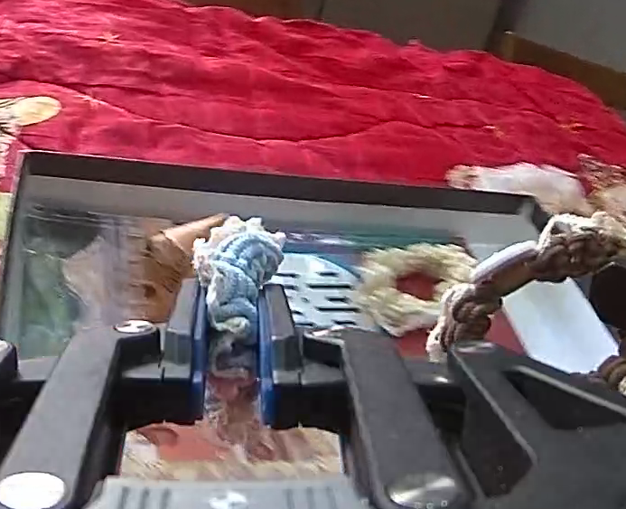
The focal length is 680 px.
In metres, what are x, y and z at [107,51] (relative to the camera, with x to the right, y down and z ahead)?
(-0.154, -0.150, 0.471)

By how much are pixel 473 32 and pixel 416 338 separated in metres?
1.447

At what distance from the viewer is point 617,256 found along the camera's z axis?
0.188m

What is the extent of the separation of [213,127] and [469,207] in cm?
18.1

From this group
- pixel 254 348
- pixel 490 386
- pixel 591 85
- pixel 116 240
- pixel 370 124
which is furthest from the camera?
pixel 591 85

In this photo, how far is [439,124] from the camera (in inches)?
22.18

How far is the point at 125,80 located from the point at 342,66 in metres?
0.213

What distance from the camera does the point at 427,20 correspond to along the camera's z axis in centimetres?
155.3

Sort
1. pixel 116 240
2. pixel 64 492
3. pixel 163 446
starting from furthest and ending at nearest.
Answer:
pixel 116 240 → pixel 163 446 → pixel 64 492

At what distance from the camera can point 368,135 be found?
1.667 ft

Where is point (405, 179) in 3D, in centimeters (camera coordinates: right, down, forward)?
(6.6, -5.3, 47.9)

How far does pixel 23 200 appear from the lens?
1.018 feet

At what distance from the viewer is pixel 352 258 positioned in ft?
1.234

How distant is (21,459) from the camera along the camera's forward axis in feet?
0.219

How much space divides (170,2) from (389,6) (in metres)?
1.046

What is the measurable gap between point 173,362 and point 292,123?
0.398 metres

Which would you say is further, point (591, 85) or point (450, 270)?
point (591, 85)

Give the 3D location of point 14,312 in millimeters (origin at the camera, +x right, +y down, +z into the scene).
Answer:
(-124, 28, 263)

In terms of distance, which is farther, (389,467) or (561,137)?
(561,137)

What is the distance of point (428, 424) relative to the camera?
0.080 meters

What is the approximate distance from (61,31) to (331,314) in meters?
0.319

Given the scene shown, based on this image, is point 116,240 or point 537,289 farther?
point 537,289

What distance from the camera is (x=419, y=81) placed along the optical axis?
2.032ft
